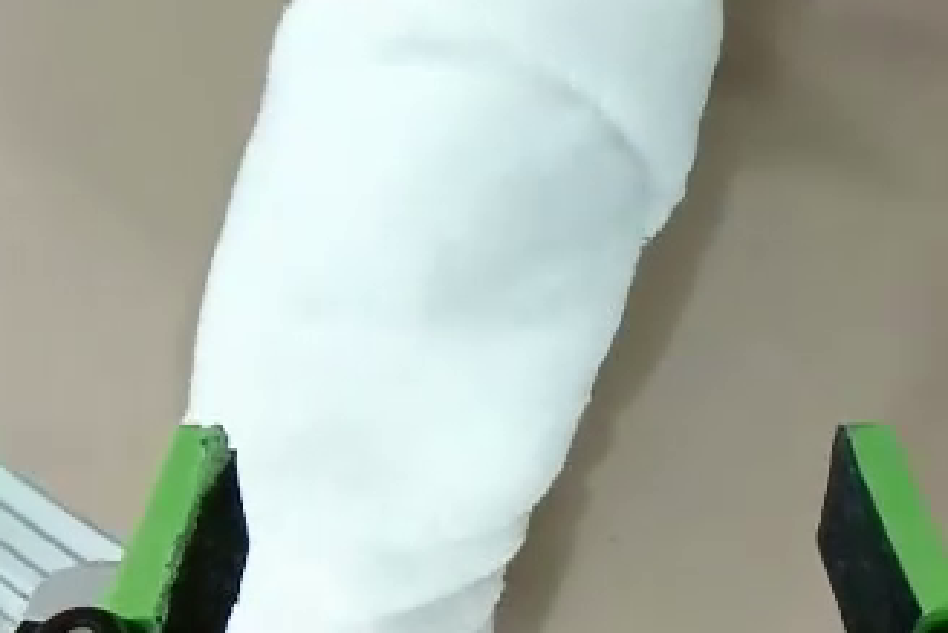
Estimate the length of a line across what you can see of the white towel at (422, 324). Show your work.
True size ≈ 7.8 cm
Endpoints: (219, 240), (590, 394)
Apparent size = √((590 − 219)² + (394 − 240)²) = 402 px
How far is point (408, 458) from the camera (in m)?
0.189
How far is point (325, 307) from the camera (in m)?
0.179
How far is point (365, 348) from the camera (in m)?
0.181
